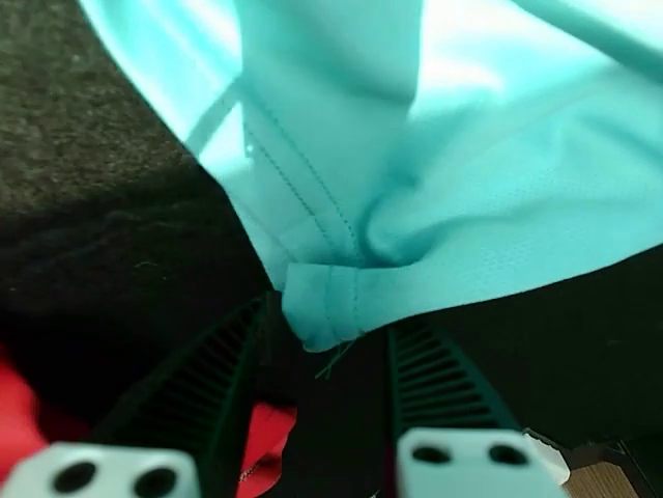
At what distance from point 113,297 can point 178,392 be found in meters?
0.072

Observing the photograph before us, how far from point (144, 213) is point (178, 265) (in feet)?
0.067

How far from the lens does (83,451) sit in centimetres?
7.3

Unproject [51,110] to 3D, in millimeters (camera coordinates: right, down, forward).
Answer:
(-65, -32, 114)

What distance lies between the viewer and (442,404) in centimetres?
8.9

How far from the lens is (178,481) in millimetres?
70

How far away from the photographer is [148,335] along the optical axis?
16.3 cm

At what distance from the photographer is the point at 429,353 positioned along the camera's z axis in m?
0.103

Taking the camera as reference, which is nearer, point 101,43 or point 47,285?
point 101,43

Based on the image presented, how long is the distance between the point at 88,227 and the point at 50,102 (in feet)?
0.120

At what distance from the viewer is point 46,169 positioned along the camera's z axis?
123mm

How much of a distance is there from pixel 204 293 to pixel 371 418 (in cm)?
11.9

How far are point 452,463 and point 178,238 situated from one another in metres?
0.099

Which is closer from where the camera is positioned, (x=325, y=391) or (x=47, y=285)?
(x=47, y=285)

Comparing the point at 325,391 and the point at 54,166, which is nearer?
the point at 54,166

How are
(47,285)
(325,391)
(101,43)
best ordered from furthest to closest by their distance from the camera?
(325,391) > (47,285) > (101,43)

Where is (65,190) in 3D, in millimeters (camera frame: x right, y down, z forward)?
(-68, -14, 127)

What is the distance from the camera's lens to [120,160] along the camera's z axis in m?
0.124

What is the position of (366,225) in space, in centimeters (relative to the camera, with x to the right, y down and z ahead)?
(1.3, -0.5, 12.9)

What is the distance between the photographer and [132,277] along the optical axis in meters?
0.147

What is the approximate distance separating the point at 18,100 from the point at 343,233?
0.086 m

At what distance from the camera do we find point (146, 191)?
130 mm

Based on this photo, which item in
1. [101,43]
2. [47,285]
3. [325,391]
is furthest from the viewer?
[325,391]
